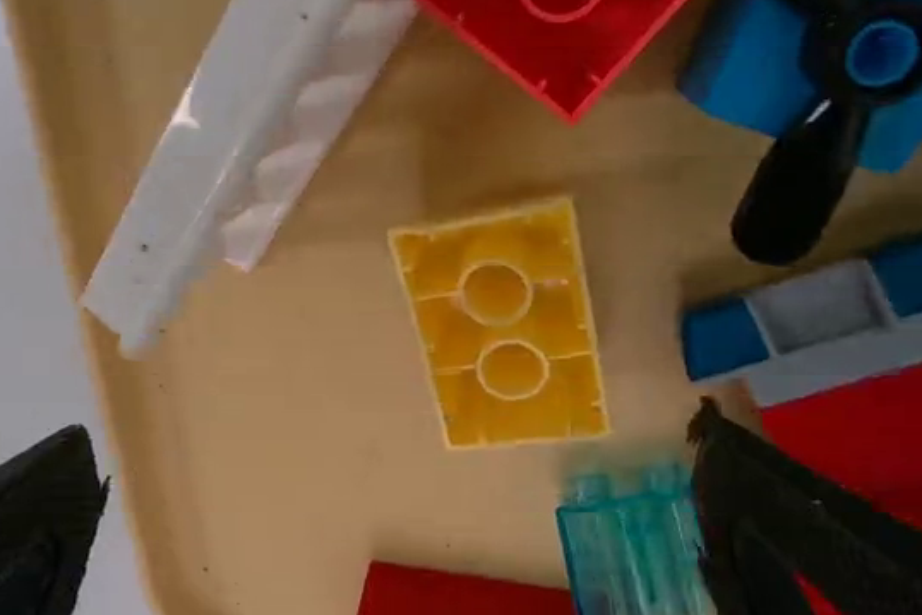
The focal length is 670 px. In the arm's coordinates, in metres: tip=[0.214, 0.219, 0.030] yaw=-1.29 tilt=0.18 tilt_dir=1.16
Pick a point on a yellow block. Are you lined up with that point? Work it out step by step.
Yellow block: pixel (501, 322)
Spot straight below the gripper: (420, 346)
Offset right in the picture ≈ 0.014 m
Offset up in the picture ≈ 0.006 m
Picture right, in the arm's axes = (cos(yaw), sin(yaw)) = (cos(-1.29), sin(-1.29)) = (0.277, -0.961)
Picture up, in the arm's axes = (-sin(yaw), cos(yaw)) = (0.961, 0.277)
Move = offset right · picture right + offset up · picture up = 0.014 · (0.277, -0.961) + 0.006 · (0.961, 0.277) = (0.010, -0.012) m
Target = tip + move = (0.214, 0.219) + (0.010, -0.012) = (0.224, 0.207) m
Distance to move = √(0.010² + (-0.012)²) = 0.016 m
Lined up (within 0.02 m)? 0.016 < 0.02, so yes
